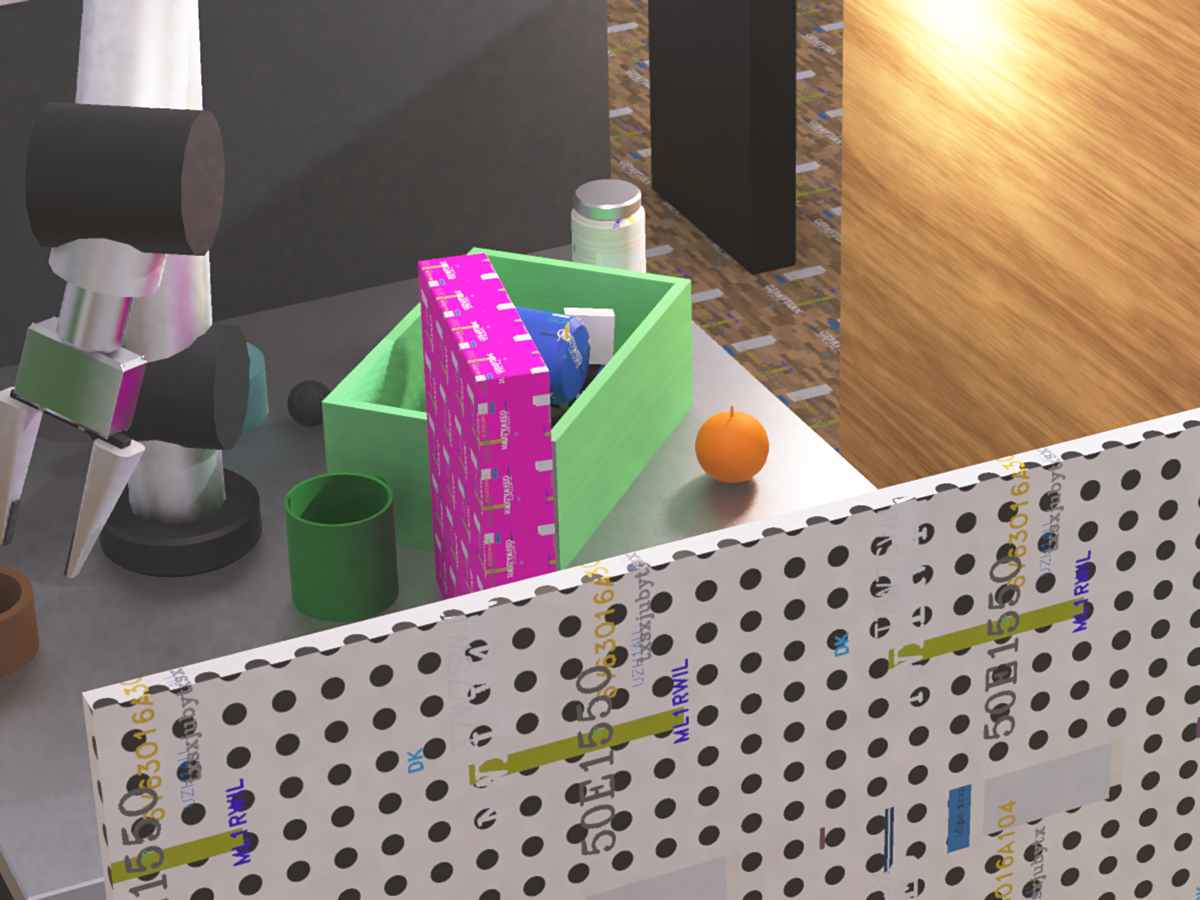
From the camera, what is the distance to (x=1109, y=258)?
9.309 feet

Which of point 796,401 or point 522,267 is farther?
point 796,401

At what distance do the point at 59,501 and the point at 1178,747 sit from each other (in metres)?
0.99

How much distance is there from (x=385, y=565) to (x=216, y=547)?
15.2 cm

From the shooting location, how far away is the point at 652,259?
5.30 meters

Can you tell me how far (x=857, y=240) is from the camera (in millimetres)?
3278

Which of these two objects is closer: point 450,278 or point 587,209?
point 450,278

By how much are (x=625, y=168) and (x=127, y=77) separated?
3379 millimetres

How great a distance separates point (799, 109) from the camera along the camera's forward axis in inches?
229.11

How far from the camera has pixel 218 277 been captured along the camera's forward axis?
3013 millimetres

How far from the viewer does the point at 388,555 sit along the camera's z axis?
2568mm

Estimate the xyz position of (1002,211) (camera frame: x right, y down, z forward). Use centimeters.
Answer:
(36.2, -21.4, 299.3)

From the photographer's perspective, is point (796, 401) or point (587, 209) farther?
point (796, 401)

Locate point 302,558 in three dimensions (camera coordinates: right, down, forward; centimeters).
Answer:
(-22.8, 8.3, 255.4)

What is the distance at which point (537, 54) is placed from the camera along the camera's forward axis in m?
3.05

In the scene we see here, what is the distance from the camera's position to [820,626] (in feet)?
6.76

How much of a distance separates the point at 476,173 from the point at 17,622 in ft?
2.50
